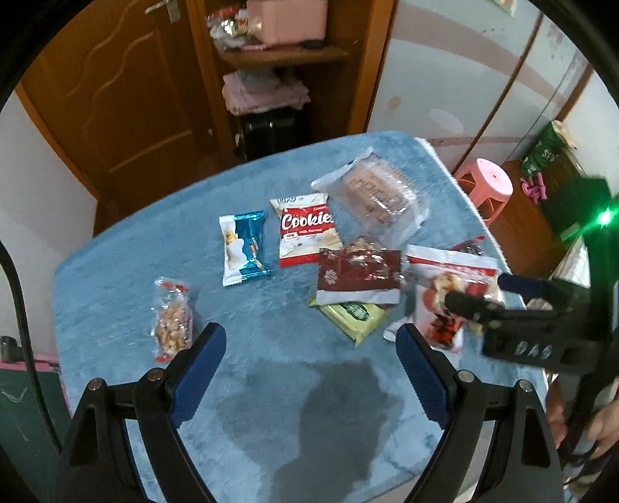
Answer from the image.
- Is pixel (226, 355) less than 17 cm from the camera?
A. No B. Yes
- A.
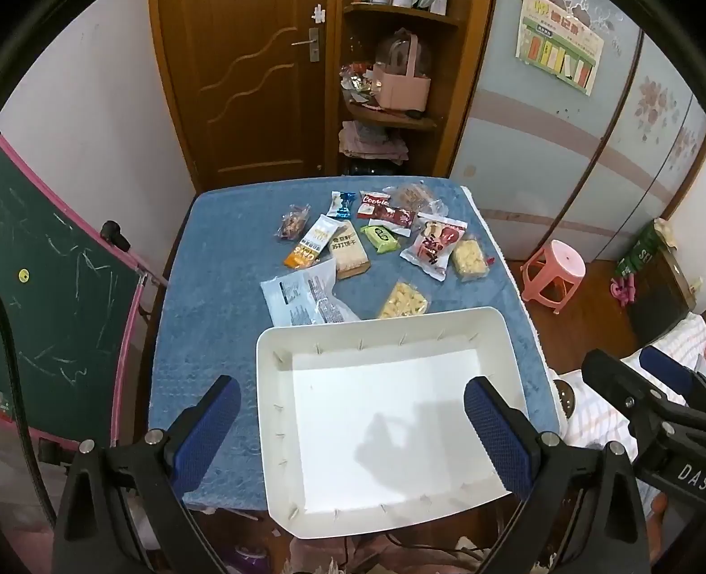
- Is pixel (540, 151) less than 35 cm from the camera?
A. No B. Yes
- A.
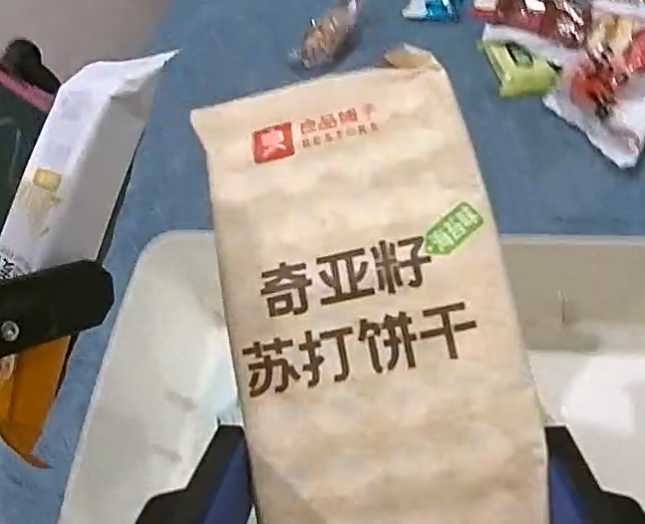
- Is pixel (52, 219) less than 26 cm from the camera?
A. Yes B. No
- A.
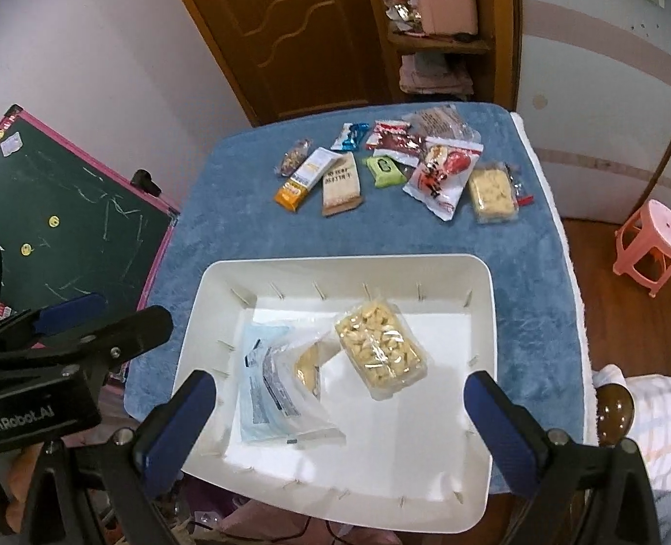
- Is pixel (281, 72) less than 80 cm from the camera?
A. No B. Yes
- A.
